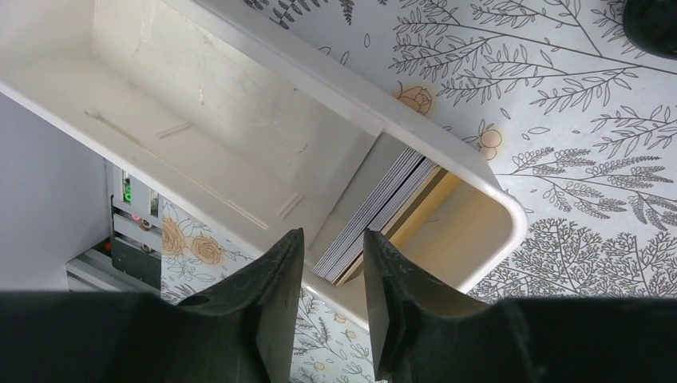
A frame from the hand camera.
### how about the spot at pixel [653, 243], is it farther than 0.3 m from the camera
Nope.

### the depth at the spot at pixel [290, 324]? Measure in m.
0.109 m.

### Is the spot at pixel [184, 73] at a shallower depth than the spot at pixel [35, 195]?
Yep.

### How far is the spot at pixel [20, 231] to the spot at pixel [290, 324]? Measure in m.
0.312 m.

